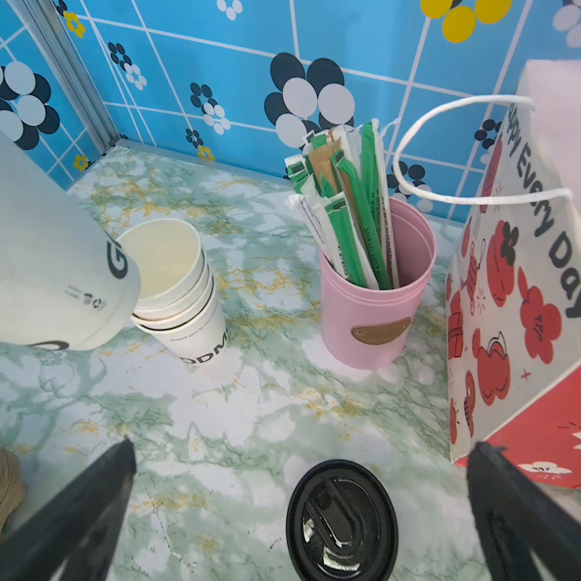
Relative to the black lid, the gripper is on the left.
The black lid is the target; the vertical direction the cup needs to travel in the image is down.
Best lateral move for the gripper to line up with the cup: right.
